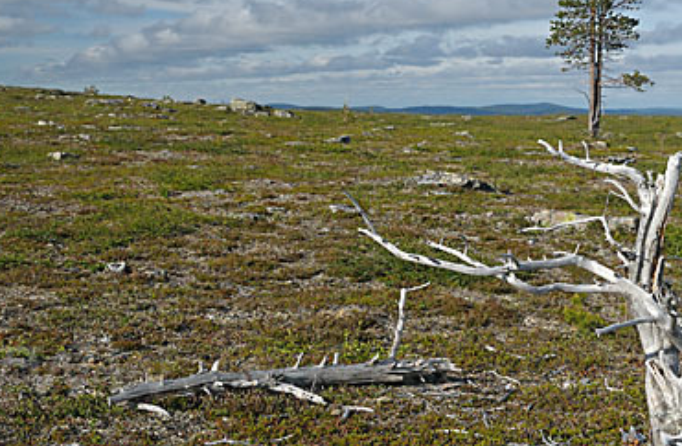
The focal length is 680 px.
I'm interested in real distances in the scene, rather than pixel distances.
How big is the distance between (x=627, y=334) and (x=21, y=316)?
43.1ft

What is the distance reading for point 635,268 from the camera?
7.40 metres

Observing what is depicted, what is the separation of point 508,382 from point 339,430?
3.45m

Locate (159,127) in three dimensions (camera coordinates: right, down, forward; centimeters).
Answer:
(-1477, -789, 5790)

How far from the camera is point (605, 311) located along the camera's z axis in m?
15.8

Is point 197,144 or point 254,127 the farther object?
point 254,127

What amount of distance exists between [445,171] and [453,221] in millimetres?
12157

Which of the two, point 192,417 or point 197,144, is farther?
point 197,144

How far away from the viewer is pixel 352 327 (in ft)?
48.2

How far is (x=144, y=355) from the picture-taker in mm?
13435

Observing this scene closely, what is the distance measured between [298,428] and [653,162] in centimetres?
3362

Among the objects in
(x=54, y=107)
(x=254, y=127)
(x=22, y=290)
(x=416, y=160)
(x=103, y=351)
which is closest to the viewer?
(x=103, y=351)

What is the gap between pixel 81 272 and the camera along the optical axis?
18614 mm

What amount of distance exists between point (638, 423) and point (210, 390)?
697cm

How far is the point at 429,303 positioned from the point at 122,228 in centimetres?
1142

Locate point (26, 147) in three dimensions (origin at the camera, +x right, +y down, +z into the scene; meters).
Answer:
(-18.67, -4.54, 43.23)

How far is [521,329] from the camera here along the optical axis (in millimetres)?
14746

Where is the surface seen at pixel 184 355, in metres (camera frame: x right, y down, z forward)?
(-2.94, 2.53, 13.41)

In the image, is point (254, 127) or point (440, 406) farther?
point (254, 127)

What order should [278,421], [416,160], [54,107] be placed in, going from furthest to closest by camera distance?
[54,107] → [416,160] → [278,421]

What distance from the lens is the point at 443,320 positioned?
1538 centimetres

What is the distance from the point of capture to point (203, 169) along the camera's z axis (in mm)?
36626

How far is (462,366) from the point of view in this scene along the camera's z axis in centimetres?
1271
